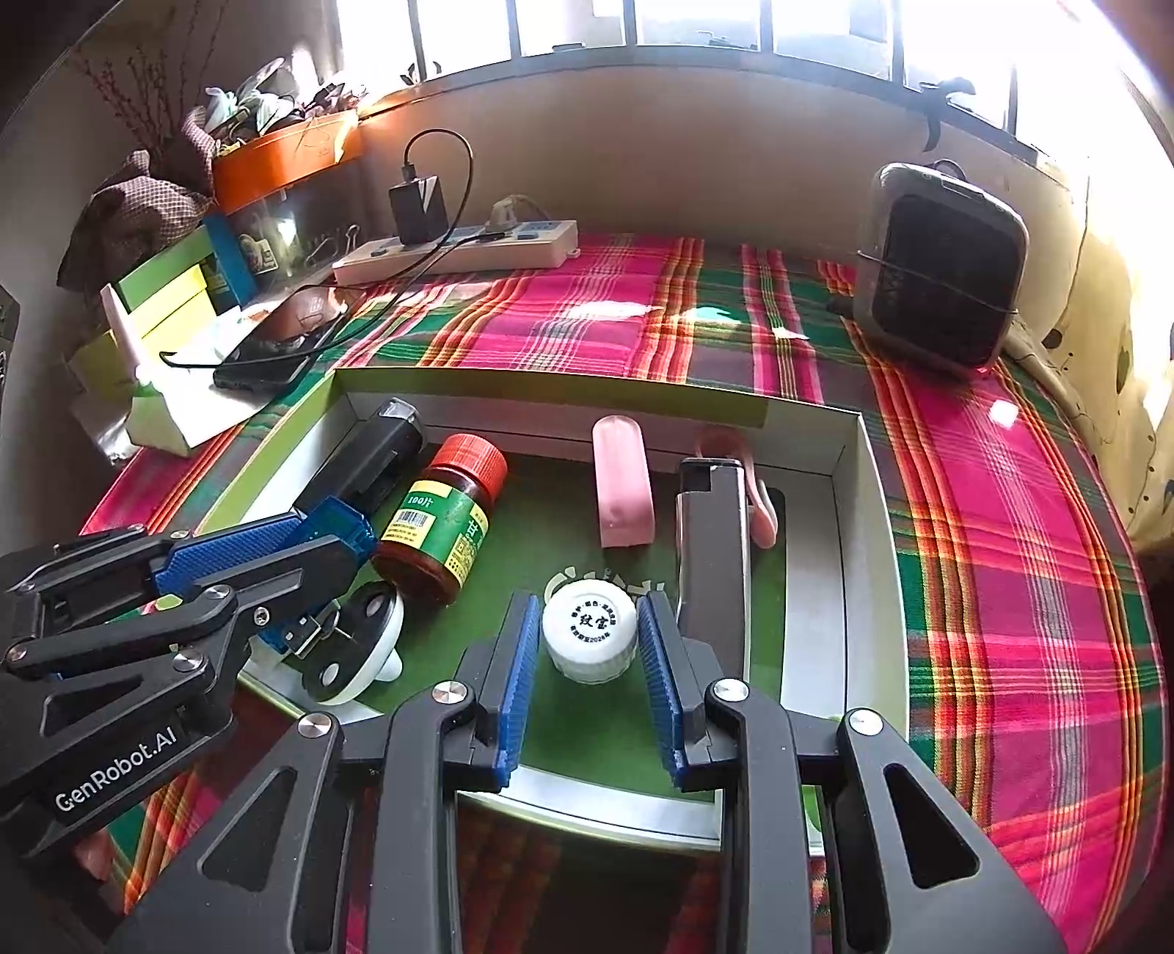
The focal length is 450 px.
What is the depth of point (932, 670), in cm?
11.4
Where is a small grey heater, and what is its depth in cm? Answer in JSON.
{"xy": [943, 272], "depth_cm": 18.5}
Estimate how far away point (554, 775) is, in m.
0.11
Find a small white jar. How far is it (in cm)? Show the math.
Location: (591, 635)
Endpoints: (590, 576), (590, 685)
Size in pixels = 685 - 576 = 109 px
Actual size ~ 3.1 cm
Depth = focal length * actual size / size in pixels = 450 * 3.1 / 109 = 12.8 cm
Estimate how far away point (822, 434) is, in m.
0.16
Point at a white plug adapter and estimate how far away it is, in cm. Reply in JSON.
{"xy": [360, 646], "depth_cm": 11.3}
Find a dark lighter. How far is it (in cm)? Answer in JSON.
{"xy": [712, 544], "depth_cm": 12.9}
